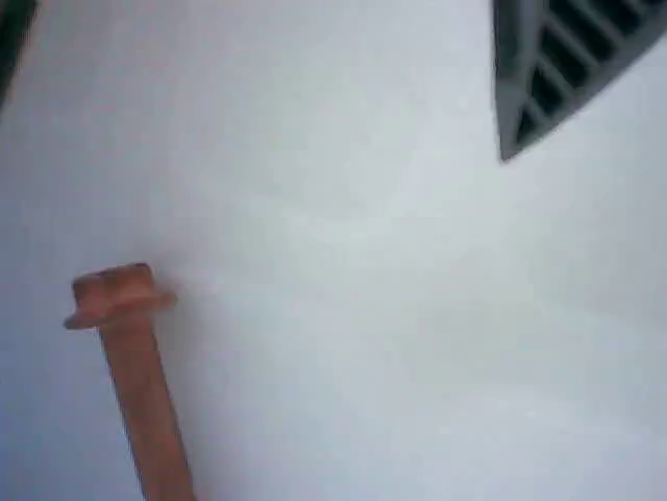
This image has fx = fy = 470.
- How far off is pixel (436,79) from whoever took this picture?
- 20.4 cm.
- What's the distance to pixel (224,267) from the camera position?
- 17.7 cm.
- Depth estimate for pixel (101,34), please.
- 18.5 cm.
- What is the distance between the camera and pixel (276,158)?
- 18.8 cm.
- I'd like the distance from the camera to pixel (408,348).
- 18.2 cm.
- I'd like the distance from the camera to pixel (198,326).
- 17.2 cm.
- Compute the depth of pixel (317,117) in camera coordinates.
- 19.3 cm.
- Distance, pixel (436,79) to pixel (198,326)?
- 14.2 cm.
